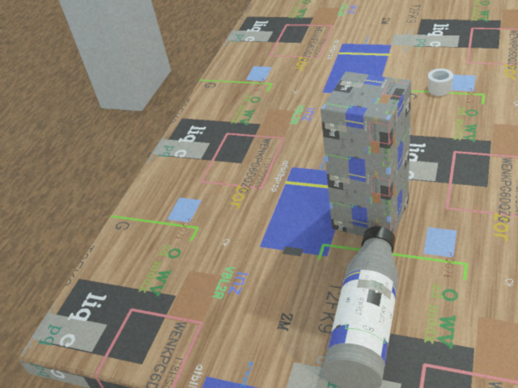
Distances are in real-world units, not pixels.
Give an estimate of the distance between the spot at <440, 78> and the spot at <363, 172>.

289 mm

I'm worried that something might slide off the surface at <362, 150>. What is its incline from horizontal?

90 deg

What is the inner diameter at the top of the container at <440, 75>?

21 mm

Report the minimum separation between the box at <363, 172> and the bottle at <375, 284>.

14 mm

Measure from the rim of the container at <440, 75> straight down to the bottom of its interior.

18 mm

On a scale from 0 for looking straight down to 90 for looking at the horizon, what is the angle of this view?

48 deg

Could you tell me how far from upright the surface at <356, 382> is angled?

0 deg

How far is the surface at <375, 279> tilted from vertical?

72 deg

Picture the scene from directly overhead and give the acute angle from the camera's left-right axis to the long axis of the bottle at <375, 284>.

74 deg

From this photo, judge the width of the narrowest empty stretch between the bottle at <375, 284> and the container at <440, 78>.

268 mm

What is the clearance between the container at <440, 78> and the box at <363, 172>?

193 mm

